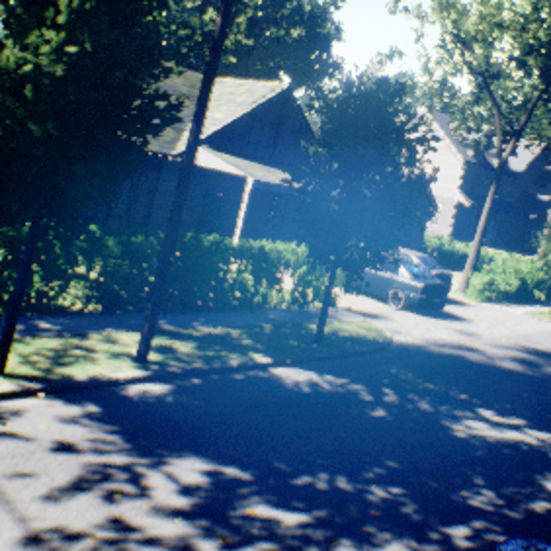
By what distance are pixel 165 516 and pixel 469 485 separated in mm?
4467

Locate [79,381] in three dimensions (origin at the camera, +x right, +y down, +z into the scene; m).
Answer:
(-2.87, 1.45, 10.50)

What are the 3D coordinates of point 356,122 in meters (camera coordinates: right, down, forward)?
(1.89, -3.57, 13.99)

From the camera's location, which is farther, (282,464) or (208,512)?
(282,464)

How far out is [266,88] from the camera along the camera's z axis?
95.8 feet

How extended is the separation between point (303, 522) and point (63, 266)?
329 inches

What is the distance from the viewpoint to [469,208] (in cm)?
5403

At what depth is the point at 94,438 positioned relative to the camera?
9.08m

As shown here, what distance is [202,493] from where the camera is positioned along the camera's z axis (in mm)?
8213

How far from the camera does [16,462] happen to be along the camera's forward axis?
8216 mm

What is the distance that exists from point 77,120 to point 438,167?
49158mm

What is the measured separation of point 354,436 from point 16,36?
299 inches

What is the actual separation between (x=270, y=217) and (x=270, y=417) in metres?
21.3

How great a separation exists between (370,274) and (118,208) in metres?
10.2

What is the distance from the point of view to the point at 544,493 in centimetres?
979

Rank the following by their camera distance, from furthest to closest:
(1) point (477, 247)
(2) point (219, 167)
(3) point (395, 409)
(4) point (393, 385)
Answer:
(1) point (477, 247), (2) point (219, 167), (4) point (393, 385), (3) point (395, 409)

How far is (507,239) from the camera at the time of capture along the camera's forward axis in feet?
194

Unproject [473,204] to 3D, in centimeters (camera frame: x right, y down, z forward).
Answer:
(1709, -615, 5189)

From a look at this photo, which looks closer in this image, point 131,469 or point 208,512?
point 208,512

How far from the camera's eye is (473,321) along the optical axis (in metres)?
22.2

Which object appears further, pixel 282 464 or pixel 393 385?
pixel 393 385

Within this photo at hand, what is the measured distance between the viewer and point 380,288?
2220 centimetres

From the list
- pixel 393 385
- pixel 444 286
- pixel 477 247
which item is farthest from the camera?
pixel 477 247
